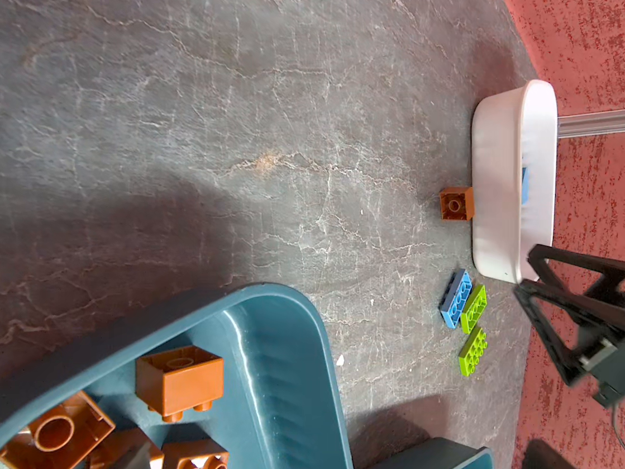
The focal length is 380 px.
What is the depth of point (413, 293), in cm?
40.7
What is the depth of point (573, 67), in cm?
68.4
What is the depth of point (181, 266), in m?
0.213
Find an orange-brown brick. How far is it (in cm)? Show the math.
Location: (179, 378)
Edge pixels: (137, 394), (223, 374)
Size in pixels = √((223 − 137)² + (394 − 374)²) = 88 px
Actual size ≈ 4.2 cm
Depth = focal length × actual size ÷ size in pixels = 380 × 4.2 ÷ 88 = 18.1 cm
